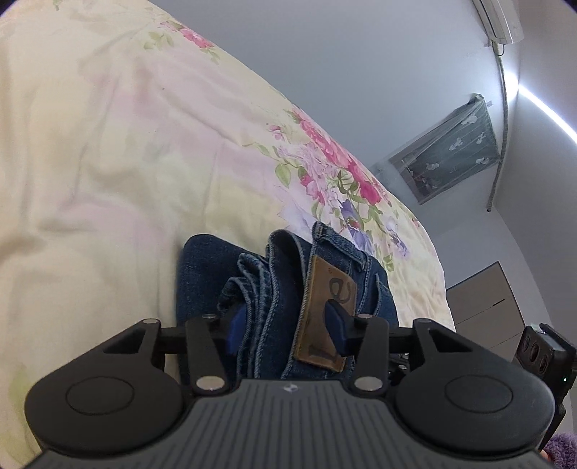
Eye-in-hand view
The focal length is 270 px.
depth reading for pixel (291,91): 145 centimeters
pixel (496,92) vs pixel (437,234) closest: Pixel (496,92)
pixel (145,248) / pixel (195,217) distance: 5 centimeters
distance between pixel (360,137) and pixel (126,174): 190 centimeters
